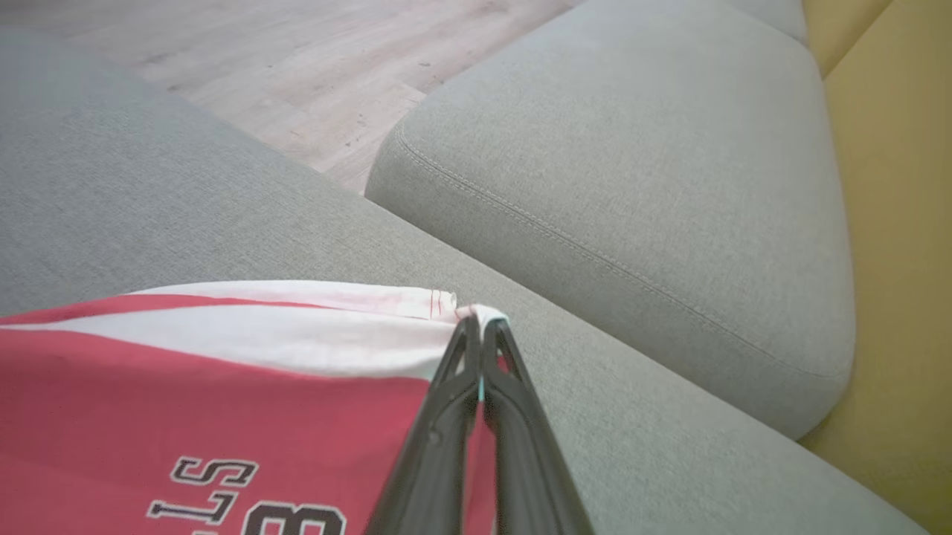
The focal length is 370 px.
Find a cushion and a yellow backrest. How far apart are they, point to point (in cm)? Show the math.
Cushion: pixel (616, 162), depth ≈ 38.4 cm
Yellow backrest: pixel (880, 439), depth ≈ 31.7 cm
Offset across the image ≈ 35.3 cm
Depth offset = 38.4 - 31.7 = 6.7 cm
Straight-line distance = sqrt(offset across the image^2 + depth offset^2) = sqrt(35.3^2 + 6.7^2) = 35.9 cm
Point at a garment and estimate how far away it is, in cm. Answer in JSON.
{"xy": [210, 402], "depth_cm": 15.8}
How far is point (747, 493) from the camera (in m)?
0.209
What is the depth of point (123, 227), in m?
0.217
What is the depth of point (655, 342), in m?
0.347
